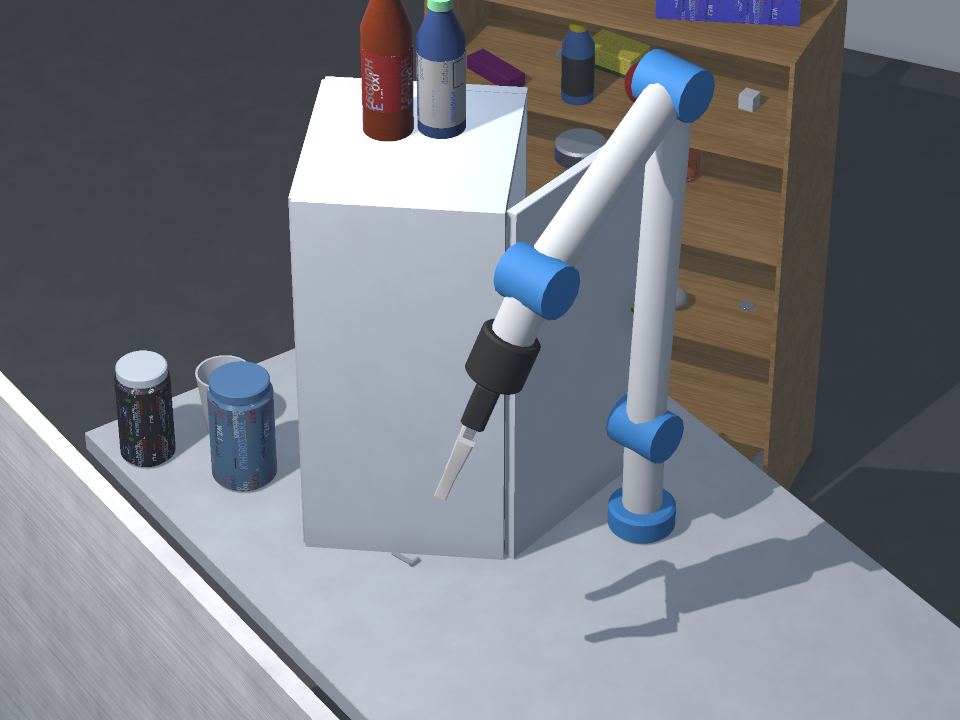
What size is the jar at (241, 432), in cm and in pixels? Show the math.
Physical span ≈ 16.4 cm
Endpoints: (238, 361), (245, 490)
Apparent span = √((245 - 238)² + (490 - 361)²) = 129 px
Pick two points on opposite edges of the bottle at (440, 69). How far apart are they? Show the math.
Physical span ≈ 5.5 cm
Endpoints: (417, 69), (465, 69)
Apparent span = 465 - 417 = 48 px
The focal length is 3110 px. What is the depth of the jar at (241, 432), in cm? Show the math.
Distance = focal length × physical span / apparent span = 3110 × 16.4 / 129 = 395.4 cm
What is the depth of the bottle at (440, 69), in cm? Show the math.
Distance = focal length × physical span / apparent span = 3110 × 5.5 / 48 = 356.4 cm
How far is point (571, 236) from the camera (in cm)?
338.3
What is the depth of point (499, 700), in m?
3.607
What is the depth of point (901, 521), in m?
5.157
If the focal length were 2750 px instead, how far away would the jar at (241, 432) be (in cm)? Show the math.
Distance = focal length × physical span / apparent span = 2750 × 16.4 / 129 = 349.6 cm
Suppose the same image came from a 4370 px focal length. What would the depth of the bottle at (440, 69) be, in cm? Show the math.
Distance = focal length × physical span / apparent span = 4370 × 5.5 / 48 = 500.7 cm
